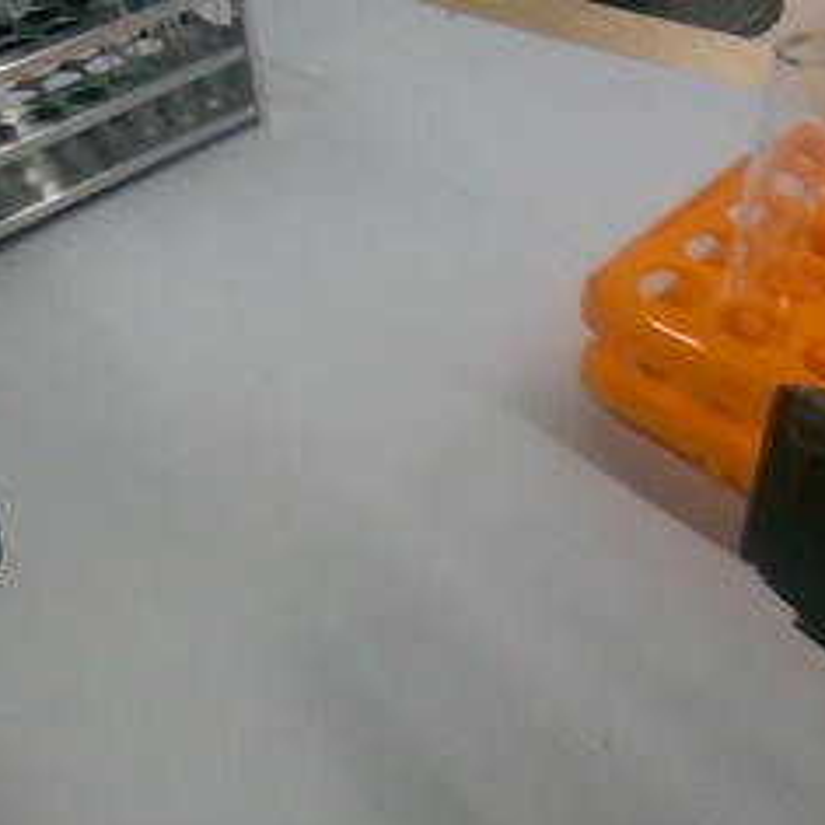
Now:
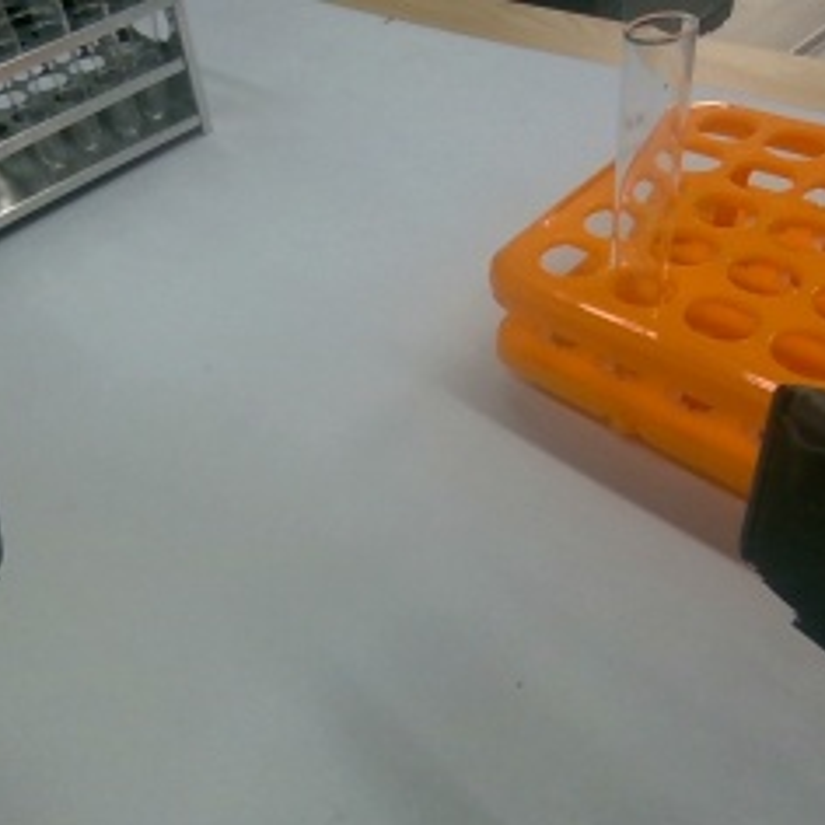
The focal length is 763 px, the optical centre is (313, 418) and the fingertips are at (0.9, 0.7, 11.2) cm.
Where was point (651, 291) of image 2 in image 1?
[759, 327]
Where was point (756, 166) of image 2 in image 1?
out of view
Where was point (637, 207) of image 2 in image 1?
[752, 235]
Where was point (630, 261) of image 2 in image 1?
[740, 292]
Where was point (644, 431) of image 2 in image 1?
[741, 475]
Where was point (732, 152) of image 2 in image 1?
out of view
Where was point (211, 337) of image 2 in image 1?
[266, 343]
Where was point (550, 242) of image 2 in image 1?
[649, 266]
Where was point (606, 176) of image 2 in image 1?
[710, 198]
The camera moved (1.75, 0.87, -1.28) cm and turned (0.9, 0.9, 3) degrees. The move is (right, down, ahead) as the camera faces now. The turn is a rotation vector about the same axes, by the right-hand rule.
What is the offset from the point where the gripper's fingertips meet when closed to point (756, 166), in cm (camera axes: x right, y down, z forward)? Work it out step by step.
Match in image 1: out of view, so can't triangulate
Estimated depth ≈ 24.1 cm
Right of the camera ≈ 14.1 cm
Down from the camera ≈ -8.1 cm
Offset = (right, down, depth) - fingertips = (14.1, -8.1, 24.1) - (0.9, 0.7, 11.2) = (13.2, -8.8, 12.9) cm
Would the fingertips close on that exact spot? no
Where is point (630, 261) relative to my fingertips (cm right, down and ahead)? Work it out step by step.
Match in image 1: (740, 292)
Lens distortion: small
Corrected for the turn = (740, 292) rotated by (-0.9, -0.9, -3) degrees = (717, 284)
Shift in x = 717 - 630 = 87 px
Pixels from centre = 717 - 313 = 404 px
Depth = (focal length · move right - pixels from centre · move ahead) / shift = (763 · 1.75 - 404 · (-1.28)) / 87 = (1335.25 - (-517.12)) / 87 = 1852.37 / 87 = 21.3 cm
Right of the camera = (x - centre x) · depth / focal length = (630 - 313) · 21.3 / 763 = 8.8 cm
Down from the camera = (y - centre y) · depth / focal length = (261 - 418) · 21.3 / 763 = -4.4 cm
Offset = (right, down, depth) - fingertips = (8.8, -4.4, 21.3) - (0.9, 0.7, 11.2) = (7.9, -5.1, 10.1) cm
Would the fingertips close on that exact spot? no
